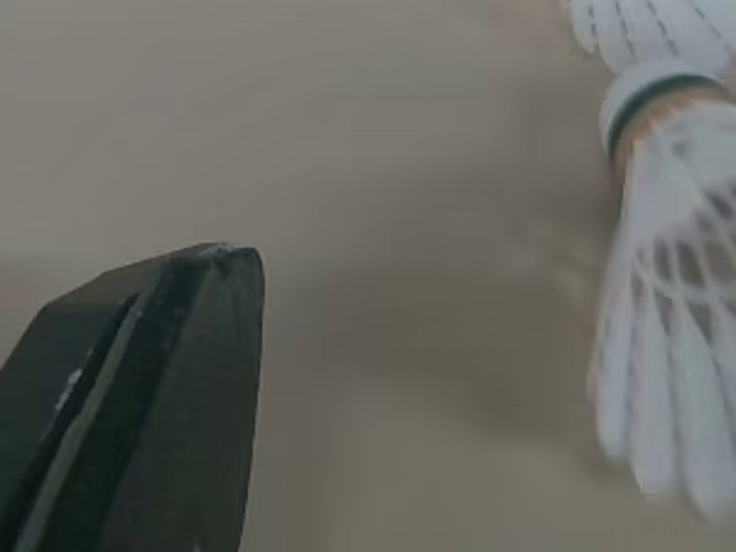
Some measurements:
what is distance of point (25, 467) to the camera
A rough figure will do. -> 6 centimetres
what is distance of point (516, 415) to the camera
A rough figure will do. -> 14 centimetres
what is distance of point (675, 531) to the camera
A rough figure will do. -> 13 centimetres
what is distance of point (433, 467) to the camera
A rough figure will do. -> 13 centimetres
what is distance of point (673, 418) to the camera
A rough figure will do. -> 14 centimetres
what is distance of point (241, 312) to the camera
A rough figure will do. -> 10 centimetres
